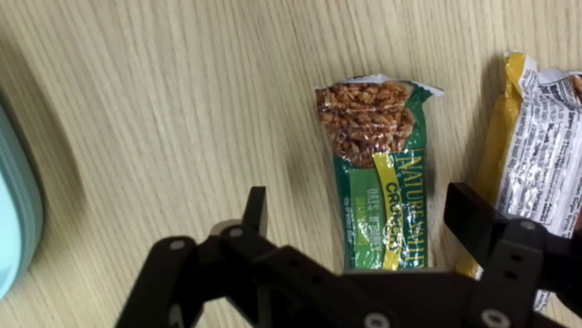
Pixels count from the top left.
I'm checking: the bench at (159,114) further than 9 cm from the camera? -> Yes.
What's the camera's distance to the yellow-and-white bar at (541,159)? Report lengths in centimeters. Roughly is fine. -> 15 cm.
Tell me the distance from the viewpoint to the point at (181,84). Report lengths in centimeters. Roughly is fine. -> 18 cm.
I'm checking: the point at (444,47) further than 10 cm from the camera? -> Yes.
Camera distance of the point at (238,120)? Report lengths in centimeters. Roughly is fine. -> 18 cm.
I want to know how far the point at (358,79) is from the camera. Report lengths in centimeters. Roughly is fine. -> 16 cm.
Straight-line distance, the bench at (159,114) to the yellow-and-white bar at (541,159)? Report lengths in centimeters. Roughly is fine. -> 19 cm.
